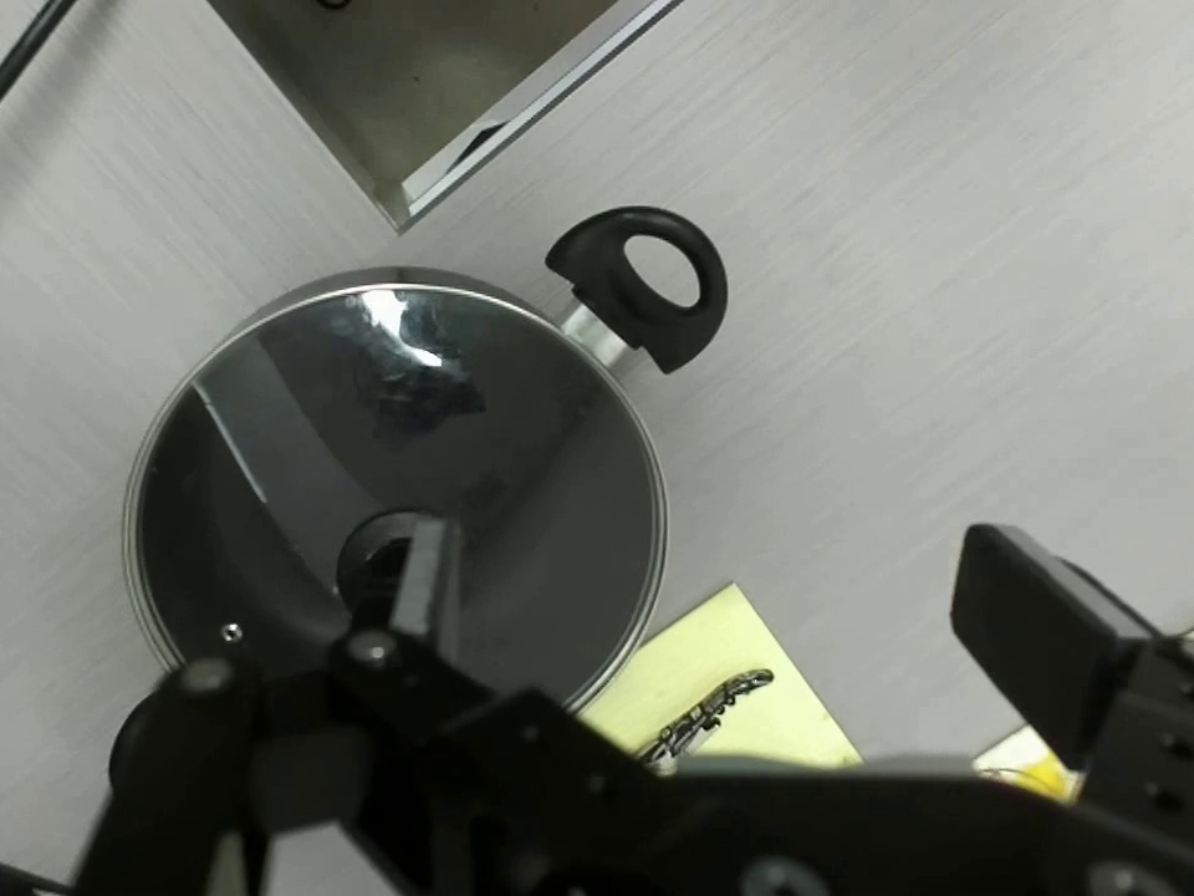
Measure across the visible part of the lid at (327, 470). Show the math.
Actual size ~ 23.3 cm
Opposite edges: (144, 451), (665, 505)
Size in the image = sqrt((665 - 144)**2 + (505 - 451)**2) = 524 px
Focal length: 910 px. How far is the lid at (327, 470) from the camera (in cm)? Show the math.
Distance = focal length * actual size / size in the image = 910 * 23.3 / 524 = 40.5 cm
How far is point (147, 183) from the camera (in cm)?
45.2
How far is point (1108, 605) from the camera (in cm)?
12.8
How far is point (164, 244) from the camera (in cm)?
46.3
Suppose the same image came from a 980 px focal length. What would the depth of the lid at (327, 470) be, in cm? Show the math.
Distance = focal length * actual size / size in the image = 980 * 23.3 / 524 = 43.6 cm
